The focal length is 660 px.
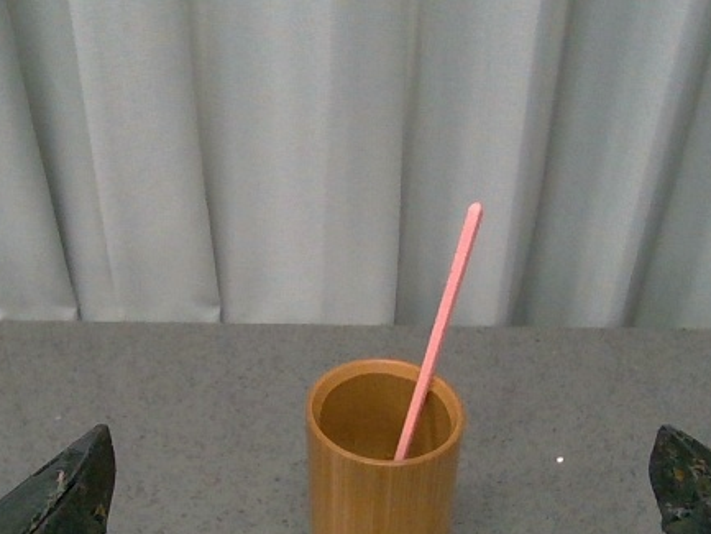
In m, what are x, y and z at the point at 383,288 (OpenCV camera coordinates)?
(0.026, 0.021, 0.632)

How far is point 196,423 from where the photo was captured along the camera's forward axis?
0.51 metres

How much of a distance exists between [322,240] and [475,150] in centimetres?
15.6

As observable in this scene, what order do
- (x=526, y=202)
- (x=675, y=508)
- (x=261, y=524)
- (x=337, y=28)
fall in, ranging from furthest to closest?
(x=526, y=202) → (x=337, y=28) → (x=261, y=524) → (x=675, y=508)

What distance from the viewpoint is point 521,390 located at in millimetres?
557

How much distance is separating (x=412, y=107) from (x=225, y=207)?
0.19 metres

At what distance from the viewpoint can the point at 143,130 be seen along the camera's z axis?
527 millimetres

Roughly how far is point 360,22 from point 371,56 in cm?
2.8

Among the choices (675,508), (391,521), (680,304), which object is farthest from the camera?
(680,304)

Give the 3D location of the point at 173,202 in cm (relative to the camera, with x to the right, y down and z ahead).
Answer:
(-15.9, -5.6, 56.5)

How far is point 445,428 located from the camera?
0.34m

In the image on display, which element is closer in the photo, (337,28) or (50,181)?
(337,28)

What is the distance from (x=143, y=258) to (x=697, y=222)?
531mm

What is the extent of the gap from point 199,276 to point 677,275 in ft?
1.58

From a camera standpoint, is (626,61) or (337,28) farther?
(626,61)

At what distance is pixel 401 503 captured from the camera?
1.045 feet

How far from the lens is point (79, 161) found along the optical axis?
0.57 metres

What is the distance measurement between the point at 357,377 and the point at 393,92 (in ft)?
0.91

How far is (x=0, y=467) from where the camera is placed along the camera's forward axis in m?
0.46

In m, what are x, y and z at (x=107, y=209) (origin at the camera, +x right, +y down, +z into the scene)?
(-0.216, -0.050, 0.560)

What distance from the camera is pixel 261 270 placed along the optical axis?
2.057ft

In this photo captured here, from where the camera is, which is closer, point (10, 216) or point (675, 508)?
point (675, 508)

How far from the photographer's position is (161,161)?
54.4 centimetres
